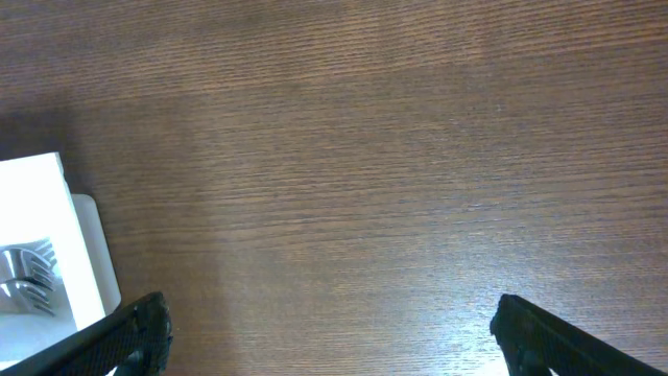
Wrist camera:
Moving forward 60 mm along where it's aimed, does the hand stay short of the fork near (24, 299)? Yes.
I need to center on the fork near (24, 299). Shift left or right? Left.
